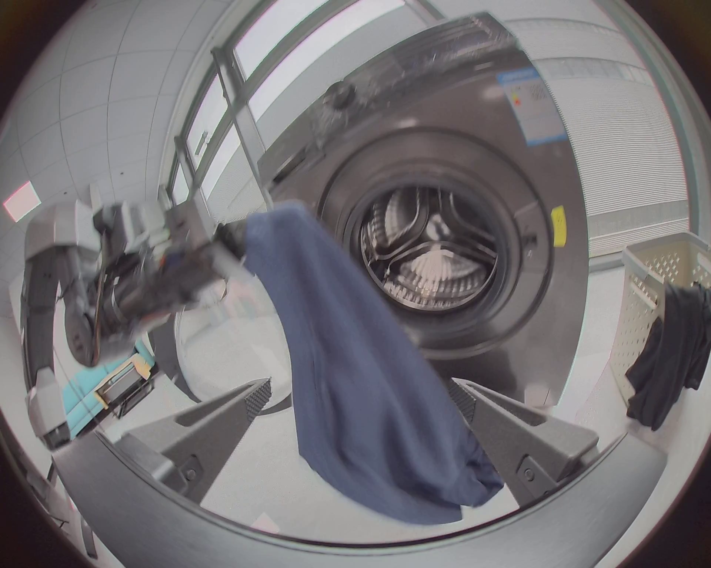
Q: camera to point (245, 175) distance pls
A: Approximately 56.9 inches.
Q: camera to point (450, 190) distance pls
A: Approximately 9.9 inches.
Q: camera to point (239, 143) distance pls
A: Approximately 50.1 inches.
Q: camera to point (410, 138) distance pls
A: Approximately 9.5 inches.
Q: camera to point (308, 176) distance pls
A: Approximately 14.0 inches.
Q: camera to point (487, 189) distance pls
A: Approximately 9.0 inches.
